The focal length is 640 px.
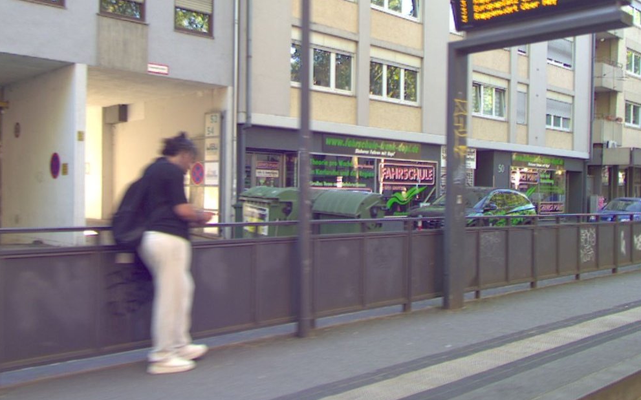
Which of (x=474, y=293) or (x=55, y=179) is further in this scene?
(x=55, y=179)

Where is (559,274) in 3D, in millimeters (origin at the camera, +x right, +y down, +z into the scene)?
(3468, 1055, 9892)

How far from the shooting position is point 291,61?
17831mm

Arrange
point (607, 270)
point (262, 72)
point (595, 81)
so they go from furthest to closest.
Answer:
point (595, 81), point (262, 72), point (607, 270)

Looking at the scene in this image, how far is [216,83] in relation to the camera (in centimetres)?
1640

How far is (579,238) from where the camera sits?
988 centimetres

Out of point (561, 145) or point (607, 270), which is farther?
point (561, 145)

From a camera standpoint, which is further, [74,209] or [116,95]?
[74,209]

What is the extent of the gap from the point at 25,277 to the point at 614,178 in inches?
1418

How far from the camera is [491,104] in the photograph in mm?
26314

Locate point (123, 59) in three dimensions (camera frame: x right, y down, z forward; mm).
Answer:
(-4462, -3074, 14137)

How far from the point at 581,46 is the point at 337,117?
56.7 ft

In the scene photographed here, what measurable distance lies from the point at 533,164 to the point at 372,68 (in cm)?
881

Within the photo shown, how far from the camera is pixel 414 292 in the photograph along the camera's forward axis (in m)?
6.90

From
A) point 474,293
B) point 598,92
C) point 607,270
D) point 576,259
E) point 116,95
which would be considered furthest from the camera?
point 598,92

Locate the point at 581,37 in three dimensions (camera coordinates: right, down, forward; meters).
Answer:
(12.02, -7.31, 31.50)

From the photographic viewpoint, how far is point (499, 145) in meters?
26.6

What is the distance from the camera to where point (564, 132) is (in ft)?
101

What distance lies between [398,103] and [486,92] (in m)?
5.97

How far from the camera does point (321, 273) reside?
5884 mm

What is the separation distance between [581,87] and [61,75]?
25424 mm

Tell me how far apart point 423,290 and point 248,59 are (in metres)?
10.8

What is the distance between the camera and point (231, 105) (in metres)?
16.5
